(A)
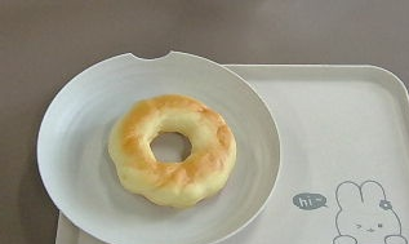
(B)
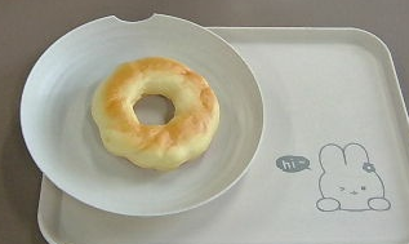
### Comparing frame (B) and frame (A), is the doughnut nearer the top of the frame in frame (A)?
no

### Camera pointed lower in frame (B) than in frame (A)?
yes

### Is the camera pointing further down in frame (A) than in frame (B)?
no

